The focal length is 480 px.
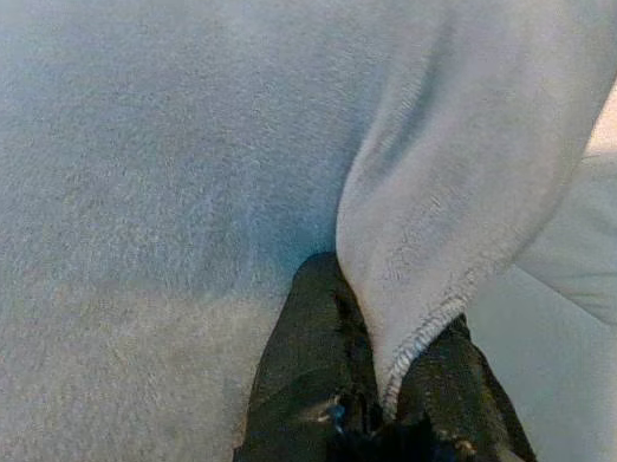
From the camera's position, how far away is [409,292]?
0.232 feet

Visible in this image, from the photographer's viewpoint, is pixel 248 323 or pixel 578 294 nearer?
pixel 248 323

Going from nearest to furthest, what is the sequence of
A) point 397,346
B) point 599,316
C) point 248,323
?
point 397,346, point 248,323, point 599,316

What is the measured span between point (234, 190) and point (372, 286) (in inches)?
1.34

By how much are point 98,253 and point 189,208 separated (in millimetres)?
17

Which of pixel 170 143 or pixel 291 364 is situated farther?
pixel 170 143

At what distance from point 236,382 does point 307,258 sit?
0.027 meters

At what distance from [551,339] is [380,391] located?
0.229m

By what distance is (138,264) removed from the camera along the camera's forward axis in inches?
3.40

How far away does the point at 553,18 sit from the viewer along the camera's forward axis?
104 millimetres

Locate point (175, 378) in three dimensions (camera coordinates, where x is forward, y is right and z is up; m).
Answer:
(0.077, -0.021, -0.023)

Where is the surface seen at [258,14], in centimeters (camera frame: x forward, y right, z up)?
(10.1, -1.0, 4.4)

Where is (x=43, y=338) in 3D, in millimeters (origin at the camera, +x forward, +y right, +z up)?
(76, -41, -17)

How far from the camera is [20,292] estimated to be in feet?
0.261

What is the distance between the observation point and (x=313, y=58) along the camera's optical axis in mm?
98

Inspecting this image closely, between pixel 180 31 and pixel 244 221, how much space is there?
0.042m

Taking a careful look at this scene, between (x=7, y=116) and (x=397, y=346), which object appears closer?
(x=397, y=346)

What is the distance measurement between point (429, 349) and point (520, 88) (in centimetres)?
5.8

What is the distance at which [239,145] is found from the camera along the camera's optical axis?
0.095 m

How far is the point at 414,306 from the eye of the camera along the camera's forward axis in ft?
0.224

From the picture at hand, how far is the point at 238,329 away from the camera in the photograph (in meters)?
0.085

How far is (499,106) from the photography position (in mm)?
90

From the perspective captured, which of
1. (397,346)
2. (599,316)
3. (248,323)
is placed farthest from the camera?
(599,316)
